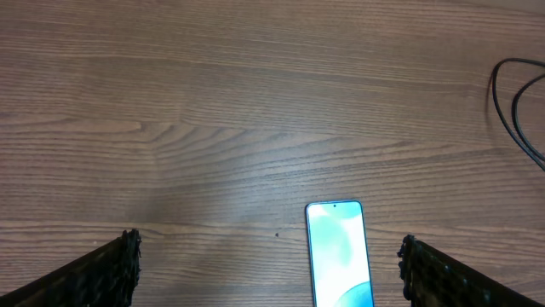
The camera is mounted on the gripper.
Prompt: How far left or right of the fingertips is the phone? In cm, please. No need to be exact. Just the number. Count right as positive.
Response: 8

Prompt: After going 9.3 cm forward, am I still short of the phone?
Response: Yep.

